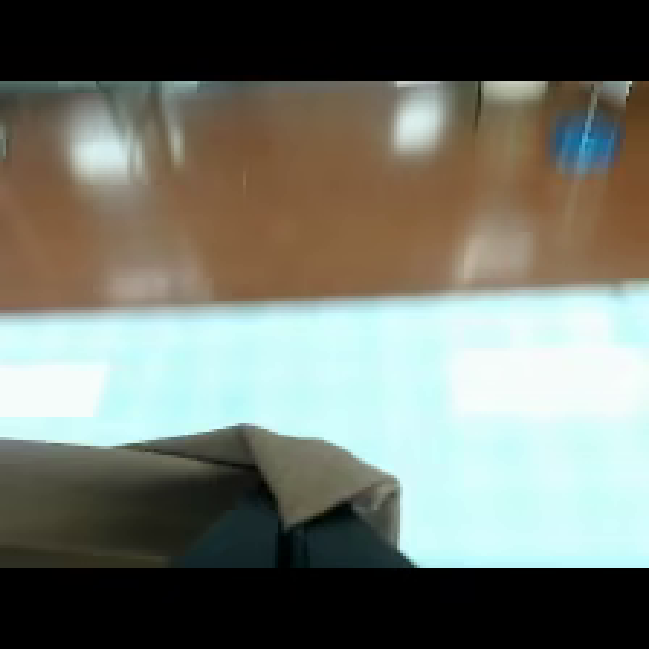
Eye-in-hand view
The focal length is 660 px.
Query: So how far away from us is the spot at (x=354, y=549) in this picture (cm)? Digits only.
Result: 14.0
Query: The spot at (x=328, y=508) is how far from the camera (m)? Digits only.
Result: 0.162
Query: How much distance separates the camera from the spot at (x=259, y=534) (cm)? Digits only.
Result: 14.9
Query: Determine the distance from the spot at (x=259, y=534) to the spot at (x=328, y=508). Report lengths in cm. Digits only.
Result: 2.1
